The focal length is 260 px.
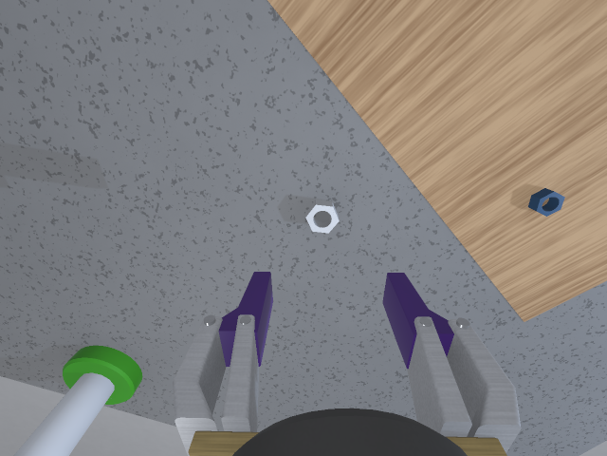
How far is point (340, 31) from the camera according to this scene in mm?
183

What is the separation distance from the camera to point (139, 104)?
20.9 cm

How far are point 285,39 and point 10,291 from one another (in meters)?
0.399

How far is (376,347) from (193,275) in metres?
0.226

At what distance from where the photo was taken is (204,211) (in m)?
0.247

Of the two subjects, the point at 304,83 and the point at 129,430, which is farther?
the point at 129,430

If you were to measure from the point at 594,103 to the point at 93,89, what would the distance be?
0.382 meters

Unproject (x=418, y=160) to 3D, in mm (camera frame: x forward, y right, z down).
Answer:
(218, 96, -56)

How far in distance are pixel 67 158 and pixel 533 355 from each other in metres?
0.529

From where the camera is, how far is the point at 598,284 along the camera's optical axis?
0.262m

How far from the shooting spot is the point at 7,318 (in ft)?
1.046

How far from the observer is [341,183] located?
0.754 feet

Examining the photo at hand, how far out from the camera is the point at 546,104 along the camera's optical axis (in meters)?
0.197

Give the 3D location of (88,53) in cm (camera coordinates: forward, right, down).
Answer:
(19.5, -16.0, -13.0)

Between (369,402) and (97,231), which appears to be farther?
(369,402)

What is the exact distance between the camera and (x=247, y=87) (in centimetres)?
20.1

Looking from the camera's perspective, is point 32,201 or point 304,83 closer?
point 304,83
